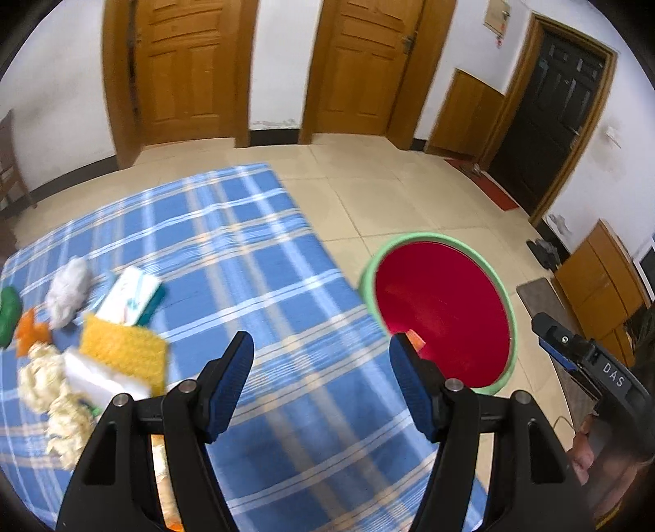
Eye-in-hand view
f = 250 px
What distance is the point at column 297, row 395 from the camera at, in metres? Depth: 0.18 metres.
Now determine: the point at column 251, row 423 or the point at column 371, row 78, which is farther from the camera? I think the point at column 371, row 78.
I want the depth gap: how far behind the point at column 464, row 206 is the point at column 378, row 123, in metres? Just about 0.40 metres.
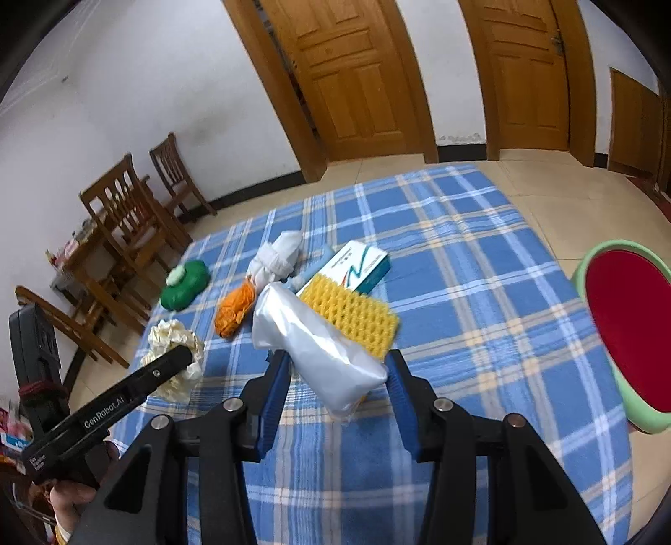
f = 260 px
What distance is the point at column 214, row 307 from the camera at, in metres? Depth: 0.31 metres.
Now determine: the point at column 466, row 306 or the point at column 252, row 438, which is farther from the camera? I think the point at column 466, row 306.
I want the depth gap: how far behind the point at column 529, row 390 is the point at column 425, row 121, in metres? Just about 1.16 metres.
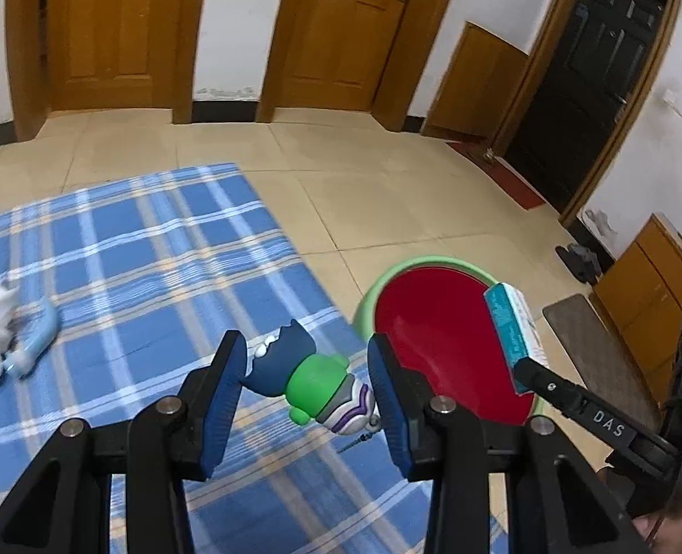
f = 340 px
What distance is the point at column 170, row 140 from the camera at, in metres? Depth: 1.35 metres.
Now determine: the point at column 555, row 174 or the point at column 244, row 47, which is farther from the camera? I think the point at column 555, row 174.
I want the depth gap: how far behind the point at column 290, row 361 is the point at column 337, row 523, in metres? Just about 0.07 metres.
